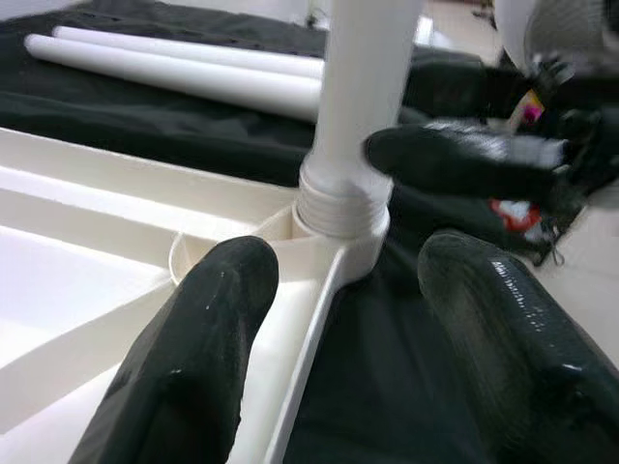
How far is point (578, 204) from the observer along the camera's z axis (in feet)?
0.512

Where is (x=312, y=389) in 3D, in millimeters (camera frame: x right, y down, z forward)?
(-1, 73, 179)

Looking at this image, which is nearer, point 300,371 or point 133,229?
point 300,371

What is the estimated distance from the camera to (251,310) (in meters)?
0.080

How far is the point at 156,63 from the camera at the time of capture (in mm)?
333

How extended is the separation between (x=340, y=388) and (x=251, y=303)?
0.383 ft

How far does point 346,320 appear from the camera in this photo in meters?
0.208

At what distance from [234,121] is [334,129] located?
0.551ft

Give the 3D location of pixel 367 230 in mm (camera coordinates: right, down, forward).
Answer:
(27, 0, 203)

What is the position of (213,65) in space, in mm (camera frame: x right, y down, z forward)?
(-86, -139, 329)

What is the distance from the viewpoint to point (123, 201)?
0.232 meters

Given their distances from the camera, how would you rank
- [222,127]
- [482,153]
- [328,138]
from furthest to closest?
[222,127]
[328,138]
[482,153]

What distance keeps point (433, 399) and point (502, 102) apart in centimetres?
14.8

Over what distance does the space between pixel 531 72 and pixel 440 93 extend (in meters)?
0.041

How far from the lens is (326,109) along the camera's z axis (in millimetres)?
176

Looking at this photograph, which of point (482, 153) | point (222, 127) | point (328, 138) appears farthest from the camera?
point (222, 127)

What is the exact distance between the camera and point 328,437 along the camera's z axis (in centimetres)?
16.2

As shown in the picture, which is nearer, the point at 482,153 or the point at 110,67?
the point at 482,153

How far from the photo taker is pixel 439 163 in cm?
13.6

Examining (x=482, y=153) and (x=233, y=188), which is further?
(x=233, y=188)

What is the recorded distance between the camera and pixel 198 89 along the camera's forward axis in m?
0.330

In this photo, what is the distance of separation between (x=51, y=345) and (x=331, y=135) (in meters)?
0.149

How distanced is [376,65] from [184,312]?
13.0 cm
